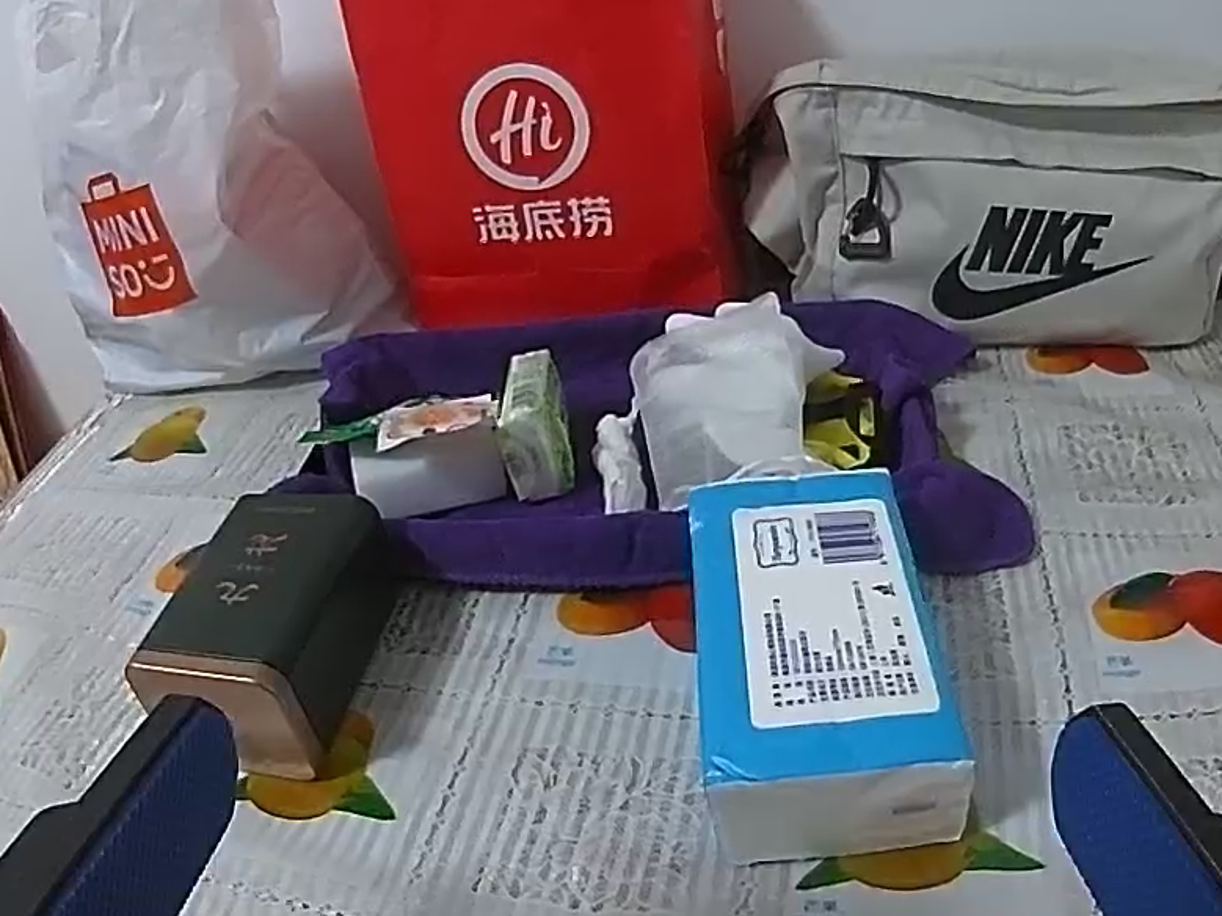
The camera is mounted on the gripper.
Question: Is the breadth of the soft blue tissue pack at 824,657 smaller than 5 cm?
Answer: No

